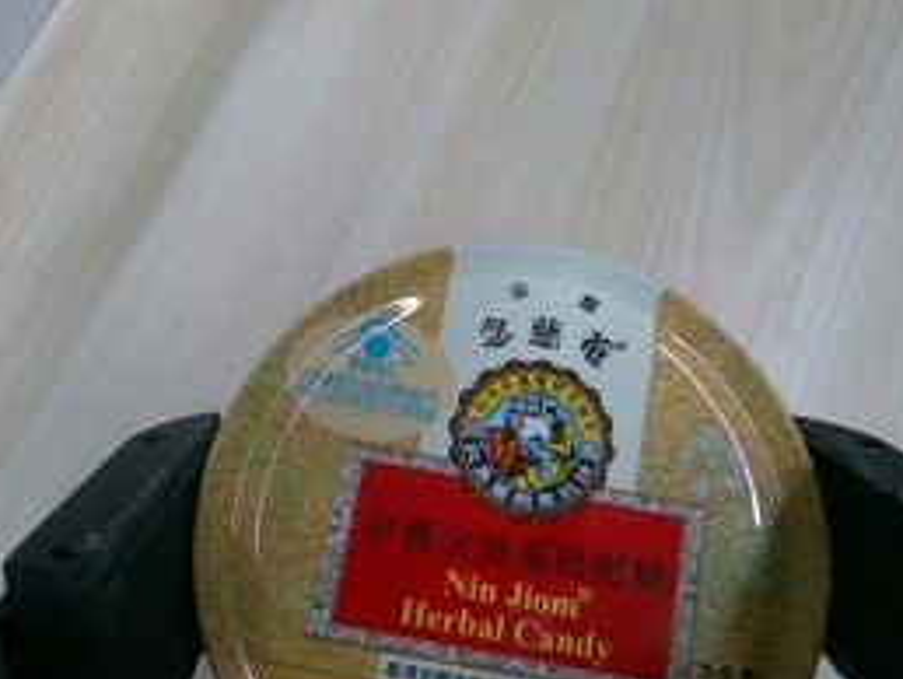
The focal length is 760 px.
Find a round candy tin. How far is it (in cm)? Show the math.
Pixel: (509, 565)
Opposite edges: (197, 539), (824, 539)
Size in the image = 824 − 197 = 627 px
Physical size ≈ 6.6 cm
Distance from the camera = focal length × physical size / size in the image = 760 × 6.6 / 627 = 8.0 cm
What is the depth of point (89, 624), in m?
0.065
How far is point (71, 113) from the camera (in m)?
0.163
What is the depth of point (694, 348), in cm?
8.3
